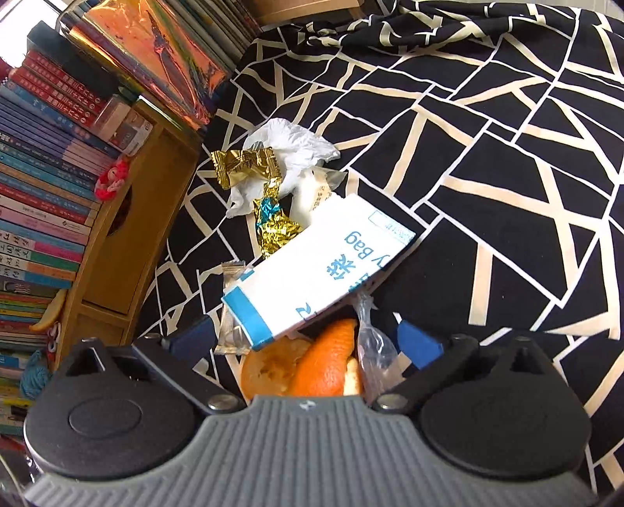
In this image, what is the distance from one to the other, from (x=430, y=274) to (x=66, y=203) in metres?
0.364

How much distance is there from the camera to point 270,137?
0.245 meters

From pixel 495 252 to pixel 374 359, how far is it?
89mm

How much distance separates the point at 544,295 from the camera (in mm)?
114

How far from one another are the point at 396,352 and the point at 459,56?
0.264m

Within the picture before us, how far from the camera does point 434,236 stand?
16.1 cm

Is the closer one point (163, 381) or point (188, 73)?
point (163, 381)

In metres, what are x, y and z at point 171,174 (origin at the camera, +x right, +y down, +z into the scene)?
(-0.169, -0.091, 0.318)

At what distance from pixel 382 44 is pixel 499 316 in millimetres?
267

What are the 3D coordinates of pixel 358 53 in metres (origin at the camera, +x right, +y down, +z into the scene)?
(0.055, -0.222, 0.272)

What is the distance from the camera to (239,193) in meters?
0.256

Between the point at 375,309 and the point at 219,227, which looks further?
the point at 219,227

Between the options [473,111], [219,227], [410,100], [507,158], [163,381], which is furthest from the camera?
[219,227]

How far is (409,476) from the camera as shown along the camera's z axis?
0.118 ft

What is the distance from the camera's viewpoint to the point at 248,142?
272mm

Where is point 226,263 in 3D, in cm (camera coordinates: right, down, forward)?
(-7.0, 1.2, 23.9)

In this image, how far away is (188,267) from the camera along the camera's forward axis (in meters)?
0.265

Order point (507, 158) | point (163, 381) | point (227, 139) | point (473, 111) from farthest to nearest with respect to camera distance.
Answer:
1. point (227, 139)
2. point (473, 111)
3. point (507, 158)
4. point (163, 381)

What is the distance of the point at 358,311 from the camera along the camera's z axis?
0.160 meters

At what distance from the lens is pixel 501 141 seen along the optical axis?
157 millimetres

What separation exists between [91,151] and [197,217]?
17.1 cm

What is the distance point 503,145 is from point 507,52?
0.125 meters
